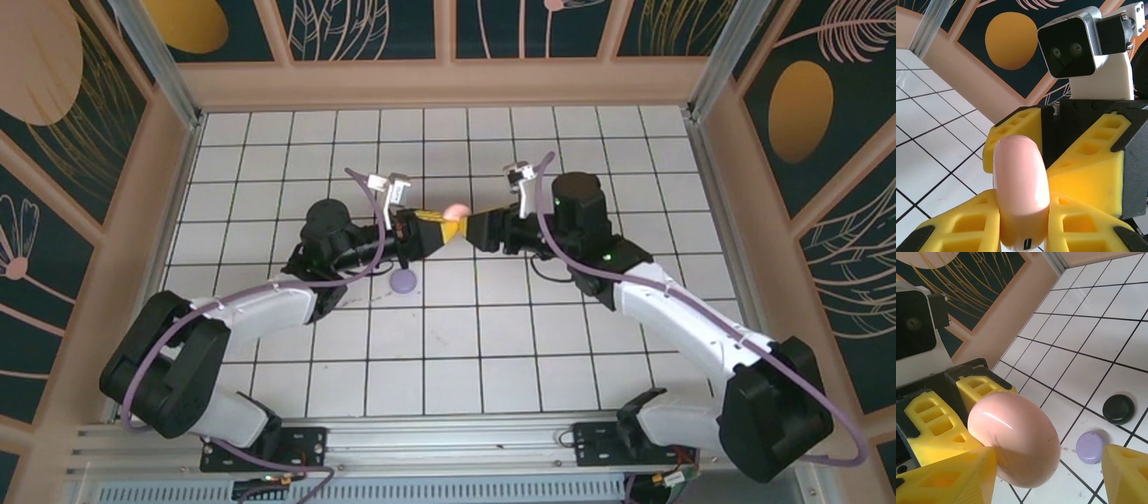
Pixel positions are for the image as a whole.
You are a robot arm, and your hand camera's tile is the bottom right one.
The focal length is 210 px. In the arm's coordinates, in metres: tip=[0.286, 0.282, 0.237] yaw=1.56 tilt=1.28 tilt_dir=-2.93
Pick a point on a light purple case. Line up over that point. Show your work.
Light purple case: pixel (1090, 447)
Going straight down, the gripper lands at: (1049, 456)
Offset right in the image ≈ -0.072 m (as if seen from straight overhead; perspective puts the point's pixel right of the landing spot)
Offset up in the image ≈ 0.098 m
Image right, in the arm's axes = (cos(yaw), sin(yaw)) = (cos(1.56), sin(1.56)) = (0.011, 1.000)
Image up, in the arm's axes = (-sin(yaw), cos(yaw)) = (-1.000, 0.011)
Move = offset right × image right + offset up × image up = -0.072 × (0.011, 1.000) + 0.098 × (-1.000, 0.011) = (-0.099, -0.071) m
Target = tip + move = (0.286, 0.282) + (-0.099, -0.071) = (0.187, 0.211) m
Distance to move = √((-0.099)² + (-0.071)²) = 0.122 m
Already lined up (within 0.02 m)? 0.122 ≥ 0.02, so no
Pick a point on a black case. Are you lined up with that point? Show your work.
Black case: pixel (1118, 409)
Going straight down, the gripper lands at: (1049, 456)
Offset right in the image ≈ -0.016 m (as if seen from straight overhead; perspective puts the point's pixel right of the landing spot)
Offset up in the image ≈ 0.142 m
Image right, in the arm's axes = (cos(yaw), sin(yaw)) = (cos(1.56), sin(1.56)) = (0.011, 1.000)
Image up, in the arm's axes = (-sin(yaw), cos(yaw)) = (-1.000, 0.011)
Move = offset right × image right + offset up × image up = -0.016 × (0.011, 1.000) + 0.142 × (-1.000, 0.011) = (-0.142, -0.014) m
Target = tip + move = (0.286, 0.282) + (-0.142, -0.014) = (0.144, 0.268) m
Distance to move = √((-0.142)² + (-0.014)²) = 0.143 m
Lined up (within 0.02 m)? 0.143 ≥ 0.02, so no
